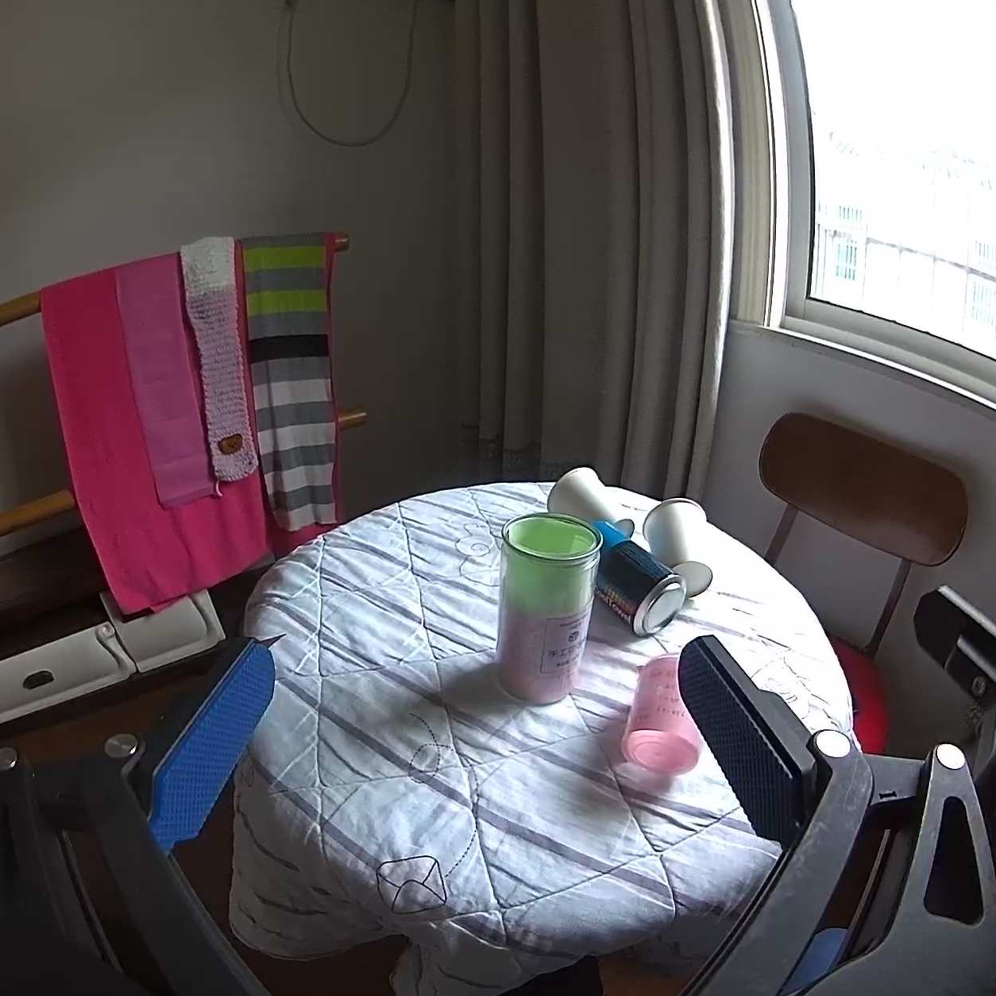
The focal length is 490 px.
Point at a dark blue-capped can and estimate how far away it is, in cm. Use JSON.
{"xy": [644, 594], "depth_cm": 40.2}
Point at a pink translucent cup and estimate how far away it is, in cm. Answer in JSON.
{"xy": [662, 738], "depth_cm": 27.1}
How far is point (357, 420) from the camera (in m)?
1.271
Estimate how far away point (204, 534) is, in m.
1.091
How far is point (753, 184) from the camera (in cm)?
75.3
